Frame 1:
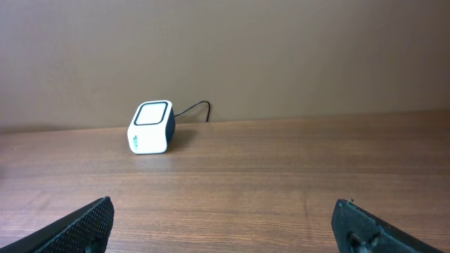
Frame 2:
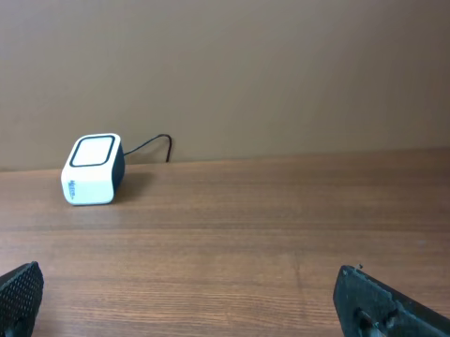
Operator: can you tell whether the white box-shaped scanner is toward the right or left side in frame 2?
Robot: Left.
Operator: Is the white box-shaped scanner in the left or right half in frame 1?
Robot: Left.
